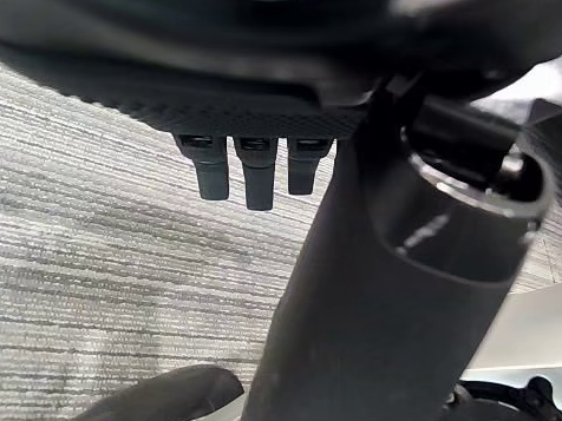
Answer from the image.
Q: From where this photo was taken, how far away is the spot at pixel 537,214?
A: 58 mm.
Q: Between the spot at pixel 537,214 and the spot at pixel 333,278, what's the distance?
A: 39 mm.
Q: Please determine whether the spot at pixel 524,372 is closer to the camera than the spot at pixel 306,245.
A: No.
Q: In three-dimensional space, how far apart are the spot at pixel 306,245 and the spot at pixel 524,372?
A: 138 mm.
